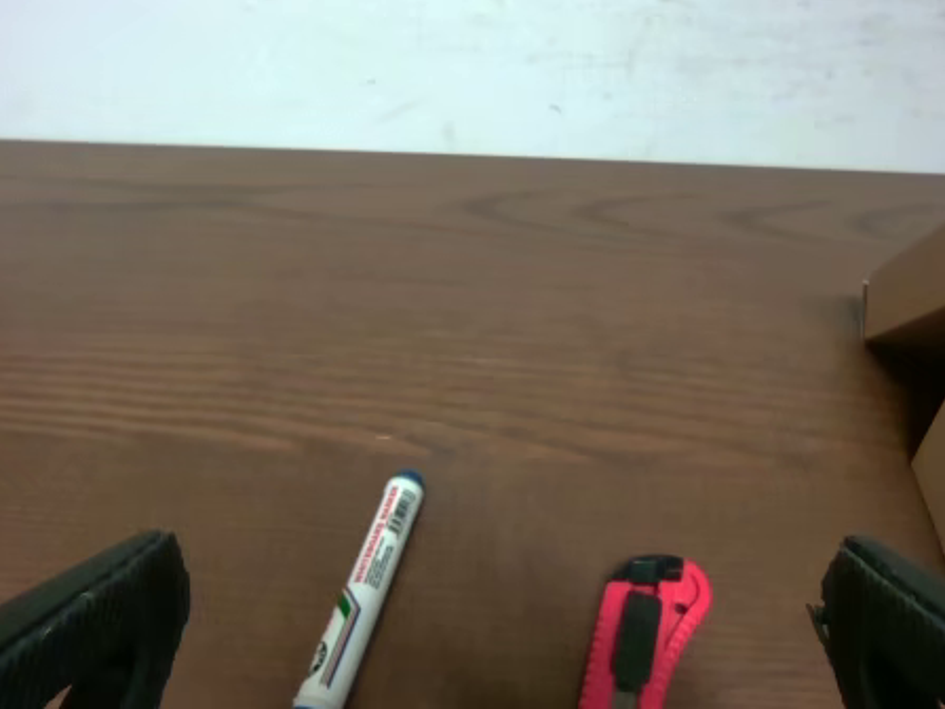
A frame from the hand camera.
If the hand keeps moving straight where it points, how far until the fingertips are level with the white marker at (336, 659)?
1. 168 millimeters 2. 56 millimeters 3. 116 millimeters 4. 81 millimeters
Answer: 4
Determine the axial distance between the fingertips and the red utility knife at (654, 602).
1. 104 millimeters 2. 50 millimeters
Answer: 1
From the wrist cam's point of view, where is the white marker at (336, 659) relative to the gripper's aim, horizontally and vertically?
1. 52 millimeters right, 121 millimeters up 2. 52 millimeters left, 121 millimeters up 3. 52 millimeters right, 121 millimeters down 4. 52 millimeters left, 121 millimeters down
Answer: 4
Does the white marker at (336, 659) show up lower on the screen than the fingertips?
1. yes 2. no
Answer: 1
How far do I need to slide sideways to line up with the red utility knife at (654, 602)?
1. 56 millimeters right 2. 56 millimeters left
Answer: 1
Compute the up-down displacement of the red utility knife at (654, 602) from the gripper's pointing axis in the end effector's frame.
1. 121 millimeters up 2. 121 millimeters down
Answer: 2
